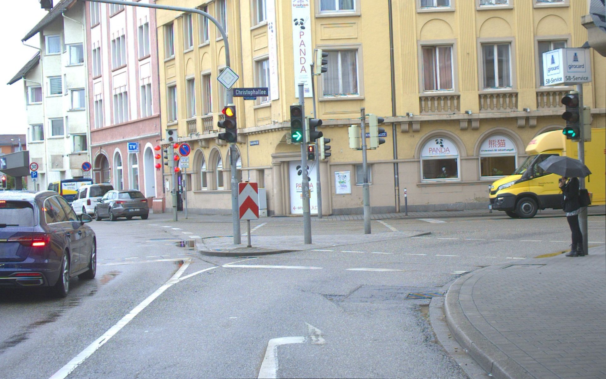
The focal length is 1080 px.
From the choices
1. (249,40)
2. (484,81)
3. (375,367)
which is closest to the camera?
(375,367)

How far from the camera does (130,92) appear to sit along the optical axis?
213 ft

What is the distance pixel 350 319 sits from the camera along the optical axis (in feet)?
37.9

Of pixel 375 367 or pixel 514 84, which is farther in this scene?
pixel 514 84

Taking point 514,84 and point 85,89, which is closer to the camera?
point 514,84

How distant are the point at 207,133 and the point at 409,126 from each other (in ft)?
40.1

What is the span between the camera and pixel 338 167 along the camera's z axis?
42994mm

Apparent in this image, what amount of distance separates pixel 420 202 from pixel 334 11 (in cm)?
829

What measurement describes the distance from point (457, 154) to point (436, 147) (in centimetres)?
92

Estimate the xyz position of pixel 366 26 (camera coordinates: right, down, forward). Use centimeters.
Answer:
(260, -624, 4279)

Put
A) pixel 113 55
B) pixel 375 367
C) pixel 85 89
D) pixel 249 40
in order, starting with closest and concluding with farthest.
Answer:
pixel 375 367 < pixel 249 40 < pixel 113 55 < pixel 85 89

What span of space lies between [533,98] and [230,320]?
108ft

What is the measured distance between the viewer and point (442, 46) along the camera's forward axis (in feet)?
141

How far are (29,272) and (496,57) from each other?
3760cm

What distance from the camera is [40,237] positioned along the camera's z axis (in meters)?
13.3

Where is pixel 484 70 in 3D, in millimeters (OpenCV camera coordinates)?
(7201, -4496, 42512)

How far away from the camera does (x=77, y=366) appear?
8754 millimetres

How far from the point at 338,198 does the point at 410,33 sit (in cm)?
708

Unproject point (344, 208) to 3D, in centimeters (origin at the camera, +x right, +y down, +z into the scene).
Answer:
(175, 91, 4294)

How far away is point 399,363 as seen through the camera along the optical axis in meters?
8.79

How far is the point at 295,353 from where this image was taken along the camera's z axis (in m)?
9.33

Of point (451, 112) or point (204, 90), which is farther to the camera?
point (204, 90)

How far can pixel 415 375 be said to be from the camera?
8.28m
